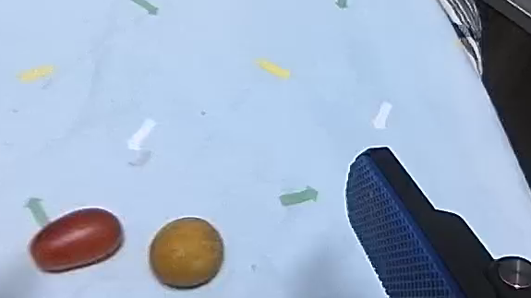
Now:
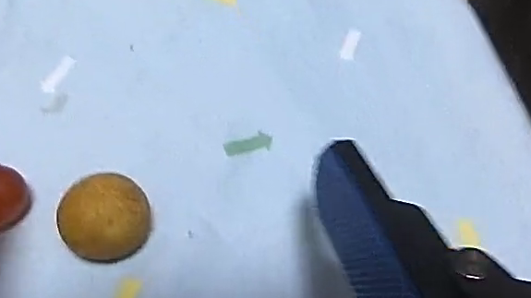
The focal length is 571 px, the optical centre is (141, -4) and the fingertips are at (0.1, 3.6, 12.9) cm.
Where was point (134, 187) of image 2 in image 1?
[213, 229]
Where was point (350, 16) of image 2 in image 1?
[384, 90]
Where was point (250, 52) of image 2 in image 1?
[302, 119]
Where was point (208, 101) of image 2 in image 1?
[267, 159]
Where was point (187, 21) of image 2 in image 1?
[250, 90]
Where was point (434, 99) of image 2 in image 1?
[449, 162]
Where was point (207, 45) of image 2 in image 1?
[266, 112]
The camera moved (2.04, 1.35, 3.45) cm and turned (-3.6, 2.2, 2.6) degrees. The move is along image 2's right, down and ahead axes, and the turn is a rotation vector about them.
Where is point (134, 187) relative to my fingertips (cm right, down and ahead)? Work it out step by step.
Match in image 1: (213, 229)
Lens distortion: too large to triangulate
Depth ~ 13.4 cm
Right of the camera ~ -0.2 cm
Down from the camera ~ 4.7 cm
Offset = (right, down, depth) - fingertips = (-0.2, 4.7, 13.4) - (0.1, 3.6, 12.9) = (-0.3, 1.1, 0.5) cm
Between the fingers? maybe
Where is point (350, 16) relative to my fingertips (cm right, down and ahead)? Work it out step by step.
Match in image 1: (384, 90)
Lens distortion: too large to triangulate
Depth ~ 18.7 cm
Right of the camera ~ 7.2 cm
Down from the camera ~ 0.7 cm
Offset = (right, down, depth) - fingertips = (7.2, 0.7, 18.7) - (0.1, 3.6, 12.9) = (7.1, -2.9, 5.8) cm
Between the fingers? no
